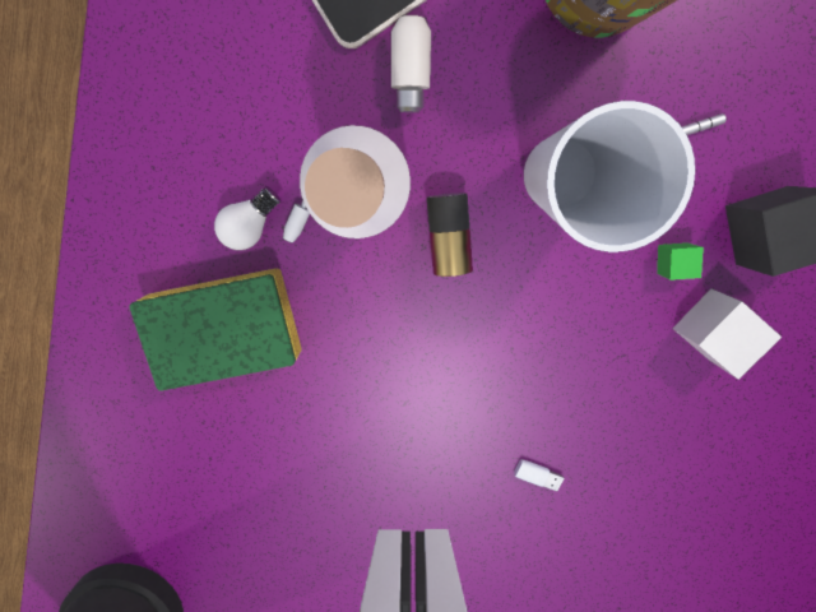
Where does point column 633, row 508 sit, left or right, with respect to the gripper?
Right.
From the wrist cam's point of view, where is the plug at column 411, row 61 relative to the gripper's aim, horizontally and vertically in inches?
0.0 in to the left / 4.9 in up.
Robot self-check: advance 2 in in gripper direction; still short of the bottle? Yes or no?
Yes.
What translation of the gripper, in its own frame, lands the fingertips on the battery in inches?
0.9 in to the right / 1.0 in up / 10.1 in forward.
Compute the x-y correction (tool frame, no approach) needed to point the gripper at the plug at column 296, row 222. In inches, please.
2.9 in to the left / 1.2 in up.
